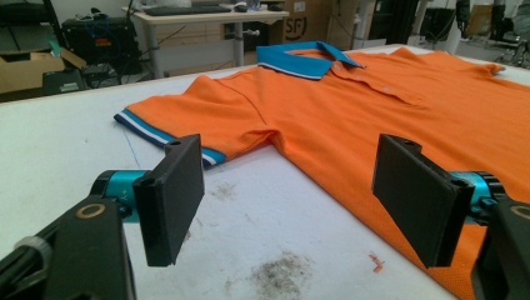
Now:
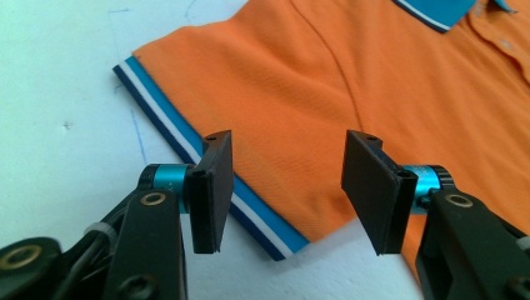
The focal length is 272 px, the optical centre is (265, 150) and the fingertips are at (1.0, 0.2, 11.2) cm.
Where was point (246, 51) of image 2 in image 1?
[191, 101]
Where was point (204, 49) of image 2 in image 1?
[166, 102]
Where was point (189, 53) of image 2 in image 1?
[157, 104]
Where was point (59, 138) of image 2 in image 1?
[81, 145]
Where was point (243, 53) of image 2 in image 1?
[188, 101]
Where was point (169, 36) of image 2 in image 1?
[145, 100]
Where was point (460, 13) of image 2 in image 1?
[325, 70]
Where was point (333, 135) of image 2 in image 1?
[243, 123]
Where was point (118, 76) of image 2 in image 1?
[116, 120]
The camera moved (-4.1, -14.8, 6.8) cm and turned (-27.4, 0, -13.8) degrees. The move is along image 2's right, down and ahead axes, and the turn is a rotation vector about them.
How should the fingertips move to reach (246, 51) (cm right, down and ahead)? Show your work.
Same point in image 1: (191, 101)
Lens distortion: small
With the camera's turn undone = (191, 101) rotated by (27.4, 0, 13.8) degrees = (208, -81)
Shift in y = -81 − 51 = -132 px
Pixels from centre = -81 − 150 = -231 px
Depth = (focal length × move down − pixels from centre × move ahead) / shift = (272 × (-14.8) − (-231) × 6.8) / (-132) = (-4025.6 − (-1570.8)) / (-132) = -2454.8 / (-132) = 18.6 cm
Right of the camera = (x − centre x) × depth / focal length = (246 − 265) × 18.6 / 272 = -1.3 cm
Down from the camera = (y − centre y) × depth / focal length = (51 − 150) × 18.6 / 272 = -6.8 cm
From the fingertips = (right, down, depth) − fingertips = (-1.3, -6.8, 18.6) − (1.0, 0.2, 11.2) = (-2.3, -7.0, 7.4) cm
Would closing now pinch that exact spot? no
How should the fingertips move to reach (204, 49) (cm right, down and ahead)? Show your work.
Same point in image 1: (166, 102)
Lens distortion: small
With the camera's turn undone = (166, 102) rotated by (27.4, 0, 13.8) degrees = (176, -89)
Shift in y = -89 − 49 = -138 px
Pixels from centre = -89 − 150 = -239 px
Depth = (focal length × move down − pixels from centre × move ahead) / shift = (272 × (-14.8) − (-239) × 6.8) / (-138) = (-4025.6 − (-1625.2)) / (-138) = -2400.4 / (-138) = 17.4 cm
Right of the camera = (x − centre x) × depth / focal length = (204 − 265) × 17.4 / 272 = -3.9 cm
Down from the camera = (y − centre y) × depth / focal length = (49 − 150) × 17.4 / 272 = -6.5 cm
From the fingertips = (right, down, depth) − fingertips = (-3.9, -6.5, 17.4) − (1.0, 0.2, 11.2) = (-4.9, -6.7, 6.2) cm
Would closing now pinch that exact spot? no
